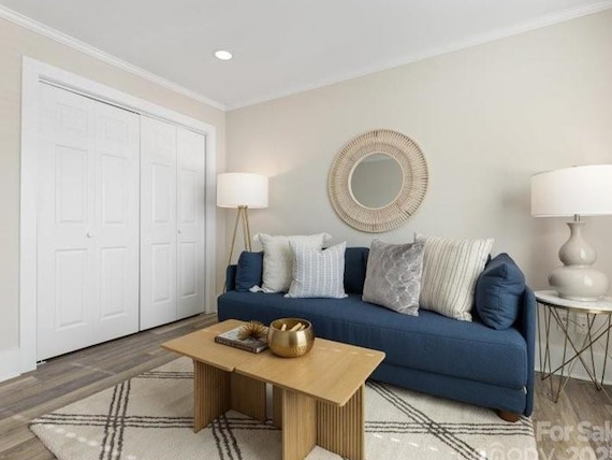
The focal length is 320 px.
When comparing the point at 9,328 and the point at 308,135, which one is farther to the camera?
the point at 308,135

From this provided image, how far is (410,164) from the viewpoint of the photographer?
2.68m

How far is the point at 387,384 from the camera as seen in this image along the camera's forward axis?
6.74 feet

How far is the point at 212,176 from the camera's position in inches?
142

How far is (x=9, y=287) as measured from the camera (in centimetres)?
214

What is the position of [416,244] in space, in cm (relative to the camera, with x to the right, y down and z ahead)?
(73, 10, 216)

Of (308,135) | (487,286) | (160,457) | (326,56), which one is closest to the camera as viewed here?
(160,457)

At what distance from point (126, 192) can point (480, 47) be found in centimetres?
311

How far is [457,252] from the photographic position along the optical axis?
82.2 inches

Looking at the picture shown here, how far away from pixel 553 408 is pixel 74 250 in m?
3.35

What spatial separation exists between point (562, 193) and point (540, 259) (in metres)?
0.61

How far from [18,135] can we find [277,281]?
2.05m

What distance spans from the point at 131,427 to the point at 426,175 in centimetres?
254

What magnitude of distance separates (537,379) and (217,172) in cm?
339

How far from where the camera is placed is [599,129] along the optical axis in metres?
2.09

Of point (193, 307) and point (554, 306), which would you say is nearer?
point (554, 306)

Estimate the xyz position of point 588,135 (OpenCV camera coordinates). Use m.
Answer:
(1.85, -0.62, 2.11)

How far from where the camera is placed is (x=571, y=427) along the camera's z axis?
163cm

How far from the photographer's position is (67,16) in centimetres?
213

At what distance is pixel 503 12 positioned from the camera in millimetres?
2133

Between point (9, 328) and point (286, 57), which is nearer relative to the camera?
point (9, 328)

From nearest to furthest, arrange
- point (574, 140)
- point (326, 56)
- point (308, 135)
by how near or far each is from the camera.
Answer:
point (574, 140)
point (326, 56)
point (308, 135)

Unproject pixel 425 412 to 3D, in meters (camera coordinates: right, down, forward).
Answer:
(0.64, 0.98, 1.75)
